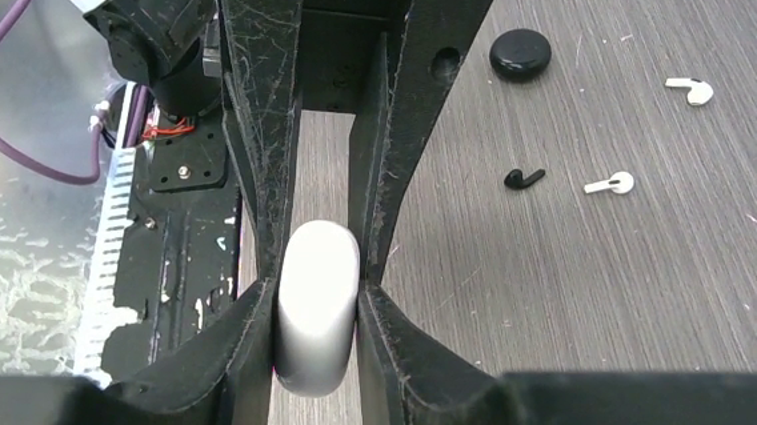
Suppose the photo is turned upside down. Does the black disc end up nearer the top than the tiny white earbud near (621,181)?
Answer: No
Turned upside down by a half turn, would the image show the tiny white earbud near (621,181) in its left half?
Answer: Yes
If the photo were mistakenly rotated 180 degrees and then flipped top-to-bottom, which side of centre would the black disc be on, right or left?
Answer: Left
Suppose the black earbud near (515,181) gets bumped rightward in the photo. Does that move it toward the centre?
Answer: No
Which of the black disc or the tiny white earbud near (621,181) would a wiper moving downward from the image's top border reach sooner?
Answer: The black disc
